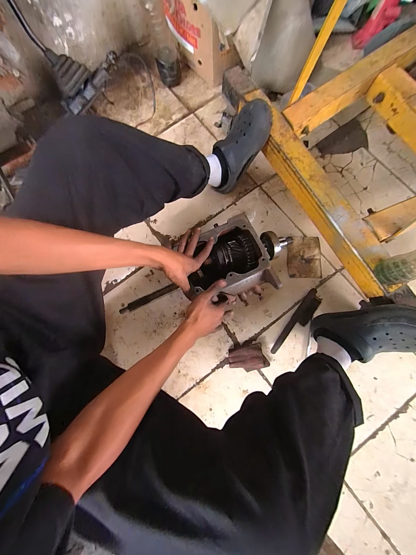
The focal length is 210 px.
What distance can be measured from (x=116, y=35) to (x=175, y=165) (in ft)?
2.66

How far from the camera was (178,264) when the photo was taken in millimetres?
403

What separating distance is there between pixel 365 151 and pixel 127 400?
3.474 ft

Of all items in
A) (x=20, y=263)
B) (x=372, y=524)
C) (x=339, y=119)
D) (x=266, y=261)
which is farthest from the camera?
(x=339, y=119)

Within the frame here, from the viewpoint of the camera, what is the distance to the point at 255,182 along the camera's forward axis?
0.77 meters

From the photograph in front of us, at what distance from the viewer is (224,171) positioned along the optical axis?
66.4 centimetres

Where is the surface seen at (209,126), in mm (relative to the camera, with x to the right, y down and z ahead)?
(5, -581, 811)

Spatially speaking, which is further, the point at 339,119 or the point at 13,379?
the point at 339,119

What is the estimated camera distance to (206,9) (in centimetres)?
63.5

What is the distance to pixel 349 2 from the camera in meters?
0.78

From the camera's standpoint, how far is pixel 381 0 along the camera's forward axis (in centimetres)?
76.7

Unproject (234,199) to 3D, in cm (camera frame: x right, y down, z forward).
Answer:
(9.5, -27.7, 75.1)

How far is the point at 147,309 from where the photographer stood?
2.205ft

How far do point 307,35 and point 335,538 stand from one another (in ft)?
4.76

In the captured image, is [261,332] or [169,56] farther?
[169,56]

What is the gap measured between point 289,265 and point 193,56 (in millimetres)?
841

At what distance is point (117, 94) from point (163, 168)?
0.69m

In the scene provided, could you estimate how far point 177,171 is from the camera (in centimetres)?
49.6

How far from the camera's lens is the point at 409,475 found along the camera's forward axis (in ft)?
1.87

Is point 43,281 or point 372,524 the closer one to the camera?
point 43,281

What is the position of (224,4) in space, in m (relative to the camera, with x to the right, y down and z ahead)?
(0.050, -0.804, 0.621)

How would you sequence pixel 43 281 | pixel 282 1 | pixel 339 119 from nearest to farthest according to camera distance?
pixel 43 281 → pixel 282 1 → pixel 339 119

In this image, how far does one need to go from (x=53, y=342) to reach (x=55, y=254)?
146mm
